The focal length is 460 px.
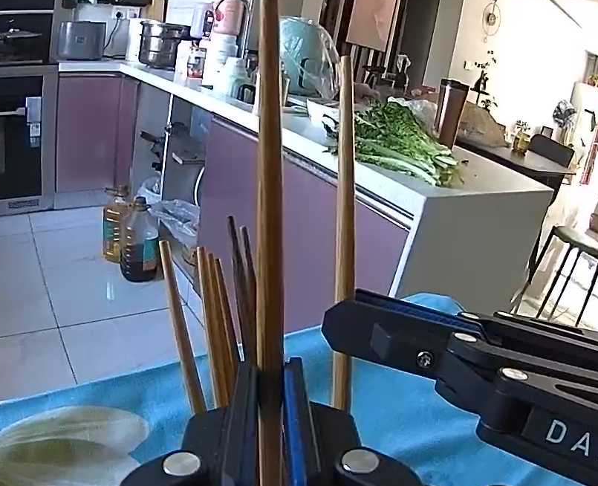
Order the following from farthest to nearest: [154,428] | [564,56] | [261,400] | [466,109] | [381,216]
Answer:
1. [564,56]
2. [466,109]
3. [381,216]
4. [154,428]
5. [261,400]

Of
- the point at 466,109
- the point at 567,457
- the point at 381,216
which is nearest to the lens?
the point at 567,457

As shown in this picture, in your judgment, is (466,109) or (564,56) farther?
(564,56)

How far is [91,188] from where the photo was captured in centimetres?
233.2

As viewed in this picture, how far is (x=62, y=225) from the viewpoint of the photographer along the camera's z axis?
2.119 meters

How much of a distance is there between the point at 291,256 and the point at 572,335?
0.977 metres

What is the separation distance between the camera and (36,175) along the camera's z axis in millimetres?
2099

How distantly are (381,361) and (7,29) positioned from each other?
263.5 centimetres

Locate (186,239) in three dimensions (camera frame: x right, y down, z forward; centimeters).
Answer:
(-43.0, -1.4, 172.5)

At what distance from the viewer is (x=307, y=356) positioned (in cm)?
43.4

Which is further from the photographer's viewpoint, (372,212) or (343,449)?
(372,212)

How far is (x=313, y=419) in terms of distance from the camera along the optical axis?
0.093 meters

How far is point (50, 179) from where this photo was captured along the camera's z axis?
2161mm

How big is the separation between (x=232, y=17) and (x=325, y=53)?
405 mm

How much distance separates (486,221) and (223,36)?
1330 mm

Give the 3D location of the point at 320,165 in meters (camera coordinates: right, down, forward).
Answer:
(0.048, -0.168, 0.984)

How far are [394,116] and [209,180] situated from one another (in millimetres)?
718

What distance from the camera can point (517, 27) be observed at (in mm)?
4579

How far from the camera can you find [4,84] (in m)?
1.789

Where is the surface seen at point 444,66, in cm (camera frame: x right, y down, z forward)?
(156.5, -187.1, 444.8)

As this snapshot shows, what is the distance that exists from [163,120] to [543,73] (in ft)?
17.553

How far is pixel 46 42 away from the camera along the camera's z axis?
6.543 feet
